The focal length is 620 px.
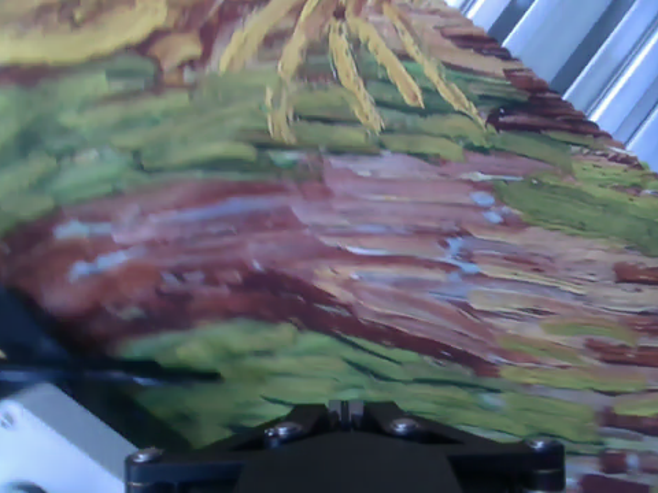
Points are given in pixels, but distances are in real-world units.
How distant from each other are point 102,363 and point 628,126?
11.15 inches

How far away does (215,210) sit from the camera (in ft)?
1.019

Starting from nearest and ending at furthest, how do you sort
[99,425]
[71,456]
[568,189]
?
[71,456], [99,425], [568,189]

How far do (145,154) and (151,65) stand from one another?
44 millimetres

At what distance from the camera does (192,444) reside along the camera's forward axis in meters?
0.313

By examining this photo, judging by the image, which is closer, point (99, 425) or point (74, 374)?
point (99, 425)

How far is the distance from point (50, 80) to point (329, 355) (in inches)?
7.68

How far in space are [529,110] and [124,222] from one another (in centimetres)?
20.8

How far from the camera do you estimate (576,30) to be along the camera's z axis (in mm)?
299

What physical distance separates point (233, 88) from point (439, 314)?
0.152 metres

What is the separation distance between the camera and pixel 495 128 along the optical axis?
0.989 feet

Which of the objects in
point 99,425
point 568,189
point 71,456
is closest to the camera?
point 71,456

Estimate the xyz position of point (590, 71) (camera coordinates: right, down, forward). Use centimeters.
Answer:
(12.8, -8.6, 29.9)

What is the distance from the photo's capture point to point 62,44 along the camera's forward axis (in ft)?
1.031

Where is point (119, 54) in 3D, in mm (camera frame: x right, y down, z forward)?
(-104, -96, 313)

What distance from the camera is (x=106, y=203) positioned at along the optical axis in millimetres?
315

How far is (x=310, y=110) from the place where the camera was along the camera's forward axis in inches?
12.09

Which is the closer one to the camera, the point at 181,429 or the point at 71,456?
the point at 71,456

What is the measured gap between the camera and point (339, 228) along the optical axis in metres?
0.307

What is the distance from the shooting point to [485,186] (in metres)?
0.302

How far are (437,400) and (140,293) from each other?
0.157 metres

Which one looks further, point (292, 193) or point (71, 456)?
point (292, 193)

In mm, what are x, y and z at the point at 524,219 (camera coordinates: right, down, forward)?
(96, -13, 301)
